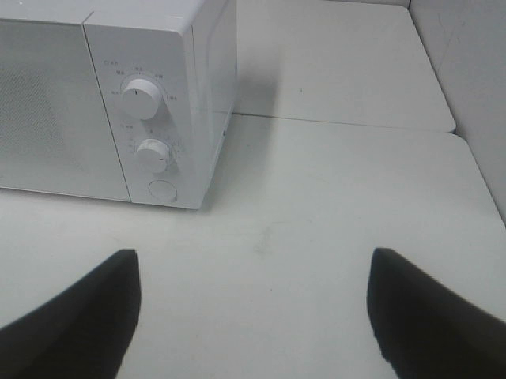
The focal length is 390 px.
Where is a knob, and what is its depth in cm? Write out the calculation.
Location: (153, 153)
Edge pixels: (137, 147), (168, 163)
Apparent span = √((168 − 137)² + (163 − 147)²) = 35 px
True span ≈ 3.7 cm
Distance from the camera = focal length × true span ÷ apparent span = 390 × 3.7 ÷ 35 = 41.2 cm
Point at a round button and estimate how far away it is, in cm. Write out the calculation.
Location: (162, 189)
Edge pixels: (149, 191), (176, 191)
Apparent span = 176 − 149 = 27 px
True span ≈ 3.5 cm
Distance from the camera = focal length × true span ÷ apparent span = 390 × 3.5 ÷ 27 = 50.6 cm
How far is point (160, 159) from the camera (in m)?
0.43
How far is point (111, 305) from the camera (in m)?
0.10
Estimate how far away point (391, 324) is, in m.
0.10
